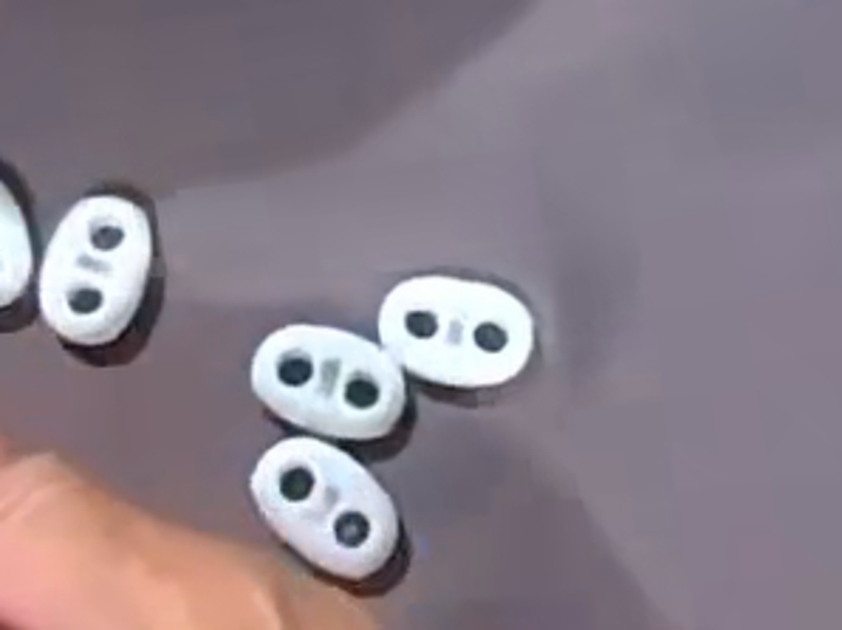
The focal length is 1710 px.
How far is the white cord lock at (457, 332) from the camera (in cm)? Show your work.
Opposite edges: (377, 332), (535, 332)
True size ≈ 2.3 cm
Size in pixels = 535 - 377 = 158 px
Depth = focal length * true size / size in pixels = 1710 * 2.3 / 158 = 24.9 cm
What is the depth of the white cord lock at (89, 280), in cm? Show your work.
Opposite edges: (96, 193), (96, 348)
True size ≈ 2.3 cm
Size in pixels = 348 - 193 = 155 px
Depth = focal length * true size / size in pixels = 1710 * 2.3 / 155 = 25.4 cm
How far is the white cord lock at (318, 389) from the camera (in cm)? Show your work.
Opposite edges: (250, 382), (406, 382)
True size ≈ 2.3 cm
Size in pixels = 406 - 250 = 156 px
Depth = focal length * true size / size in pixels = 1710 * 2.3 / 156 = 25.2 cm
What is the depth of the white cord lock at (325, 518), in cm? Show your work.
Opposite edges: (265, 451), (390, 563)
True size ≈ 2.4 cm
Size in pixels = sqrt((390 - 265)^2 + (563 - 451)^2) = 168 px
Depth = focal length * true size / size in pixels = 1710 * 2.4 / 168 = 24.4 cm
